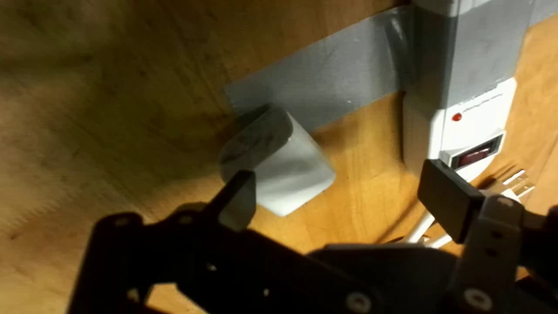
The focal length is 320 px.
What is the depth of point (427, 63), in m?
0.153
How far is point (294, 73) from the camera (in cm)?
15.3
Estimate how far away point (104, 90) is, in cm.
12.8
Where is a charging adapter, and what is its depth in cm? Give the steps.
Location: (294, 172)
Edges: (241, 130), (306, 202)
Size in the image = √((306 - 241)² + (202 - 130)²) = 97 px
Actual size ≈ 4.9 cm
Distance = focal length · actual size / size in the image = 320 · 4.9 / 97 = 16.2 cm
